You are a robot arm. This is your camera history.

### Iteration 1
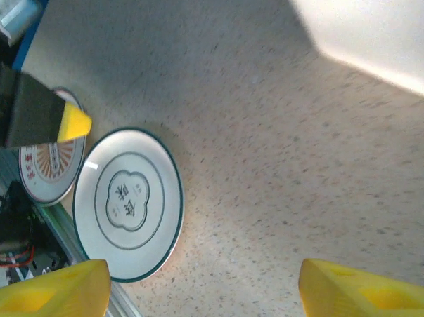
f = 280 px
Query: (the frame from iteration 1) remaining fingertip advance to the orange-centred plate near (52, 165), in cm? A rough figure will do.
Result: About 32 cm.

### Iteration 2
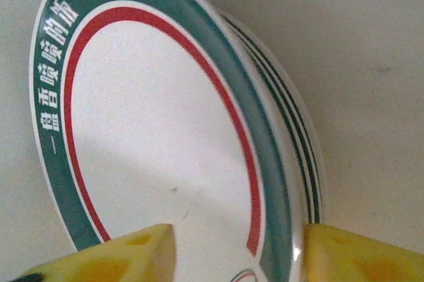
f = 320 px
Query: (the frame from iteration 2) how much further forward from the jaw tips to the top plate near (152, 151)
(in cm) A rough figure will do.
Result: About 6 cm.
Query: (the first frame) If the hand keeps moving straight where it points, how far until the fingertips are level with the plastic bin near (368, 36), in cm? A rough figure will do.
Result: 10 cm.
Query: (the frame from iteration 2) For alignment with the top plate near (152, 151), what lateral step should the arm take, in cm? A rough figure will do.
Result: Approximately 4 cm left.
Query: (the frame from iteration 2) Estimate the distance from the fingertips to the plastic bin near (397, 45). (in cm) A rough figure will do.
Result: It measures 8 cm.
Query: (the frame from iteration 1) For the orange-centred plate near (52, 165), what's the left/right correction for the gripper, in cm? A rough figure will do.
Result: 23 cm left to line up with the orange-centred plate near (52, 165).
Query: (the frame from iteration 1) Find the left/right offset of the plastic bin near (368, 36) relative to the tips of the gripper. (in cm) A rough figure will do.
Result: Should be 9 cm right.
